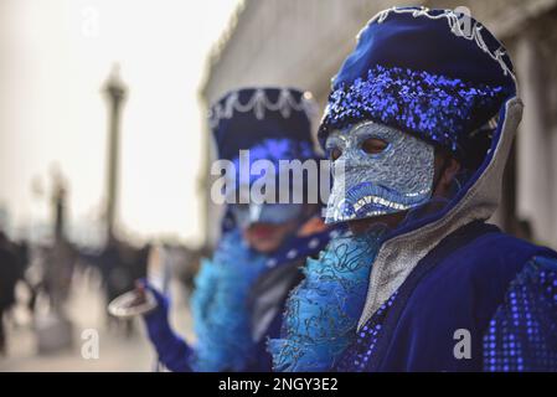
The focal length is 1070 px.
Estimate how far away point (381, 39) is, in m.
1.731
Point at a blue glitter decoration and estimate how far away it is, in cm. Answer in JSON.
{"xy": [411, 103], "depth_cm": 168.8}
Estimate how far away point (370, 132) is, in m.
1.730
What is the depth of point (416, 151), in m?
1.706
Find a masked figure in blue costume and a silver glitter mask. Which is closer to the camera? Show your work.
Masked figure in blue costume: at (249, 237), depth: about 271.3 cm
Silver glitter mask: at (377, 173), depth: about 173.0 cm
Comparison: 173.0 < 271.3
Closer to the camera: silver glitter mask
